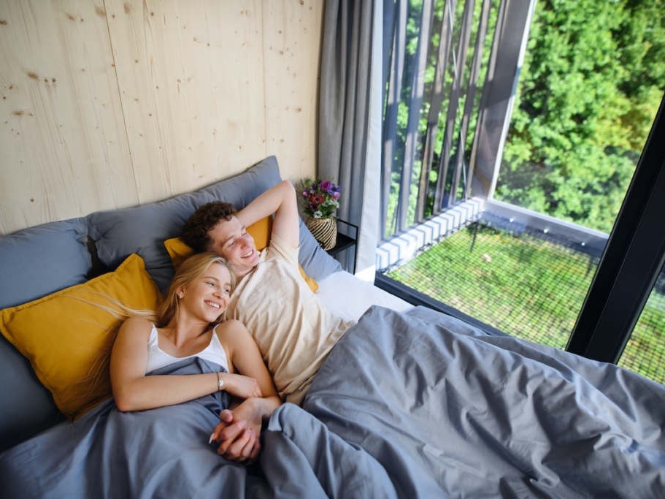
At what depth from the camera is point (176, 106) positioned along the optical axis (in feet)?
5.24

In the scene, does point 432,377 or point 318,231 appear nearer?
point 432,377

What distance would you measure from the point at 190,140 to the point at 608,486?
1720 mm

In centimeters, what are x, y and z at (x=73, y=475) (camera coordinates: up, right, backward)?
(-48, -55, -87)

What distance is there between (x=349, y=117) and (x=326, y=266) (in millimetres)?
783

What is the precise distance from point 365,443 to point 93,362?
0.78 metres

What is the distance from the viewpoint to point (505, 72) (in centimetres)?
199

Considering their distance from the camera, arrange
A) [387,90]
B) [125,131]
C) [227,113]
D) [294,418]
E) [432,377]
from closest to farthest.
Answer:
[294,418] → [432,377] → [125,131] → [227,113] → [387,90]

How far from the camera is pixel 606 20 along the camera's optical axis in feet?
5.38

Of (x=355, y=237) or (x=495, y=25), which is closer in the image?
(x=495, y=25)

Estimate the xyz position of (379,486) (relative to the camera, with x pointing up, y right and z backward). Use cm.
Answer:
(-49, 10, -85)

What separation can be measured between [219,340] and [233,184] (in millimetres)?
763

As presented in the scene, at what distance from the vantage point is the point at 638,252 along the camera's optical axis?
63.3 inches

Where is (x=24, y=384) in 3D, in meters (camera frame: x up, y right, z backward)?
(-0.37, -0.84, -1.11)

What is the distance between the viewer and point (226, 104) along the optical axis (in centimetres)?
175

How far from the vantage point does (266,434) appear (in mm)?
947

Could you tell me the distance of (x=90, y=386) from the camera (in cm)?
114

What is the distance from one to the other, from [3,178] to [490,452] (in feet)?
5.23

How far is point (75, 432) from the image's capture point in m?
0.99

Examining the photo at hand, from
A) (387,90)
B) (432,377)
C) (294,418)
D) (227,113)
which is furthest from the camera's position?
(387,90)

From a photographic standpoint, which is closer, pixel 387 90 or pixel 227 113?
pixel 227 113

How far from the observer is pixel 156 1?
143 cm

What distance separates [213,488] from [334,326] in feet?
2.23
